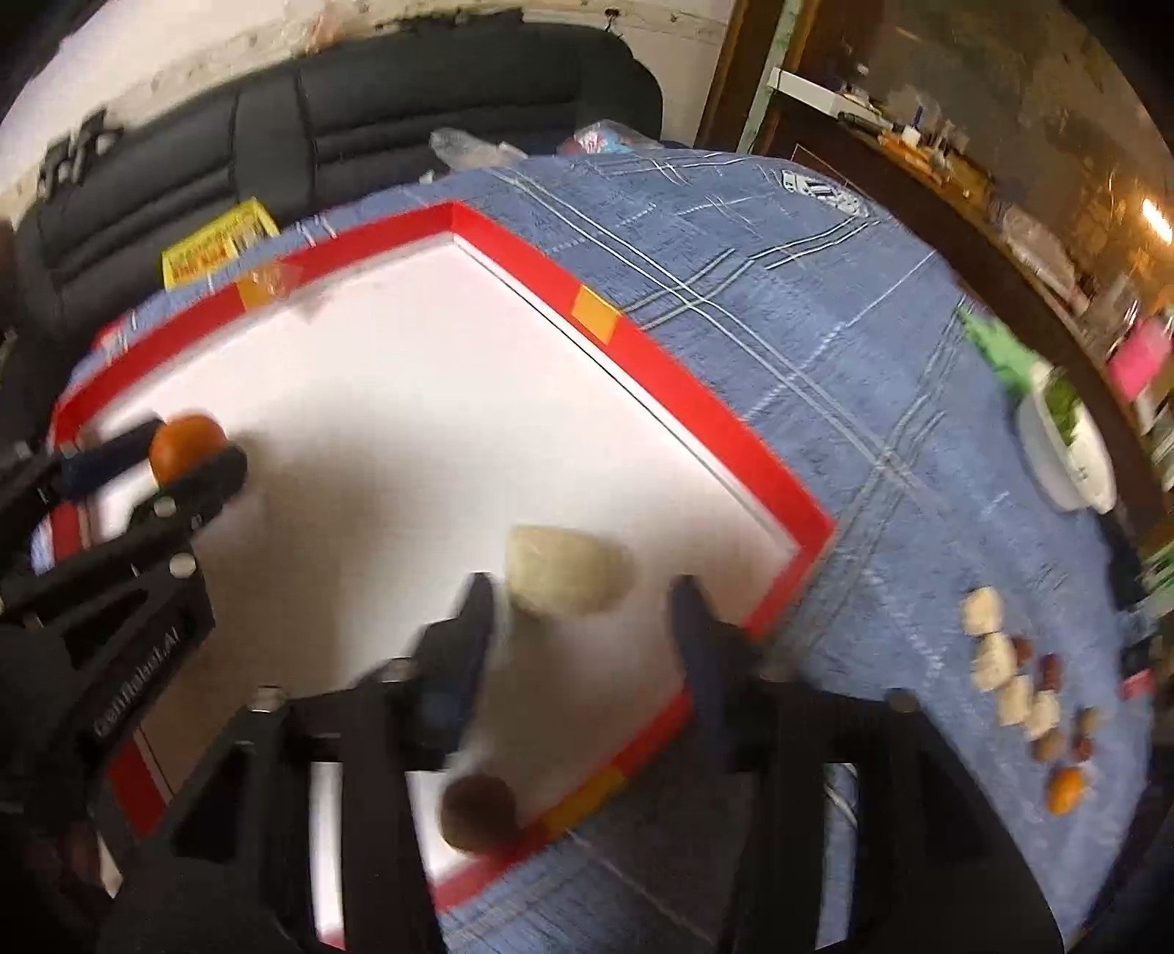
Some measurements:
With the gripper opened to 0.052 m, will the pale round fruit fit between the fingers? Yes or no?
Yes.
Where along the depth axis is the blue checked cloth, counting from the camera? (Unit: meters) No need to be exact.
0.27 m.
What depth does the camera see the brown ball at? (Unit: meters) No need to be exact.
0.09 m.
